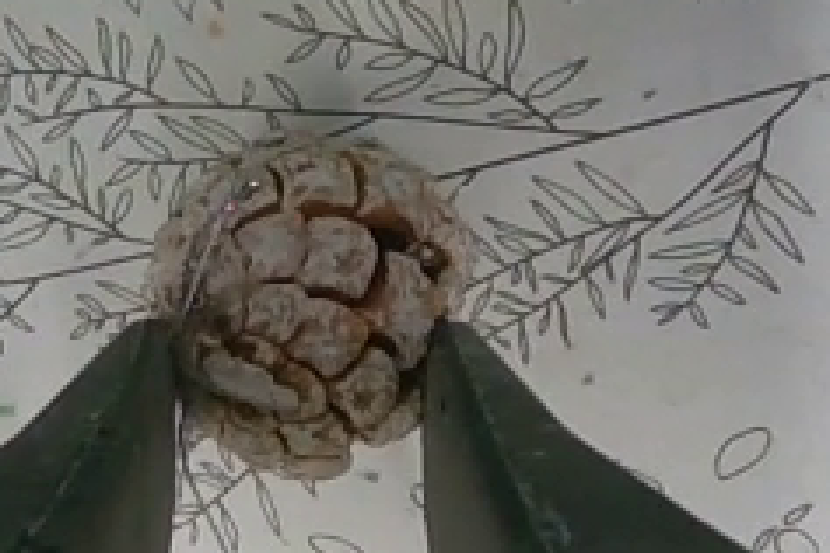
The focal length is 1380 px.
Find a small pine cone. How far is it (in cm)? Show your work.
Position in the image: (306, 278)
Edges: (245, 459), (348, 143)
Span in pixels = √((348 − 245)² + (459 − 143)²) = 332 px
True span ≈ 3.9 cm
Distance from the camera = focal length × true span / span in pixels = 1380 × 3.9 / 332 = 16.2 cm
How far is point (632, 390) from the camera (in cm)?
17.0
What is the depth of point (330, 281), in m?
0.152
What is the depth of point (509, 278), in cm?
17.2
